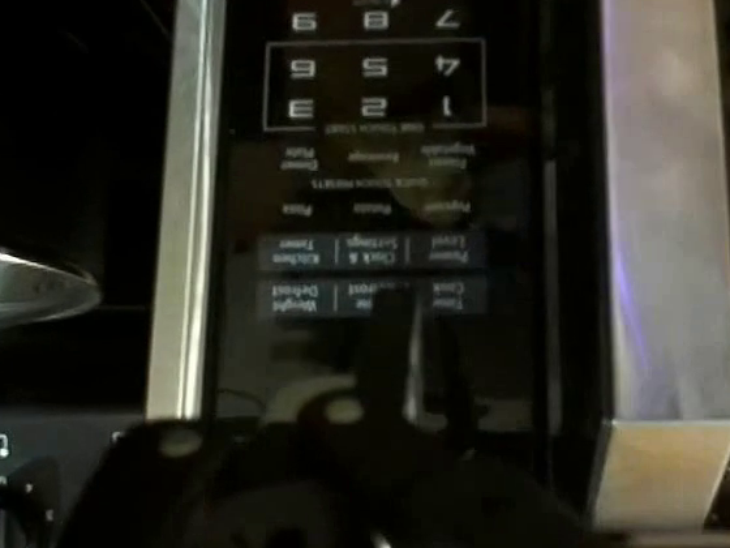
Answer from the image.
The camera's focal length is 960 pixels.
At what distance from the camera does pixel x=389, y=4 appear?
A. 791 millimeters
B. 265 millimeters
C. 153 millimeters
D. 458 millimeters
B
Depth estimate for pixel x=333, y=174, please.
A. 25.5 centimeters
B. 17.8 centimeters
A
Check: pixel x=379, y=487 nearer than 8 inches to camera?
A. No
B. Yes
B
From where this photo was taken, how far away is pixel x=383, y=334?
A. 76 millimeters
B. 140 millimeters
B
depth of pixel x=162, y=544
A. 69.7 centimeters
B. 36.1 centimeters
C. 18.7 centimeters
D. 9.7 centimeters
D
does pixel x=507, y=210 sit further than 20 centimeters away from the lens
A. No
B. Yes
B
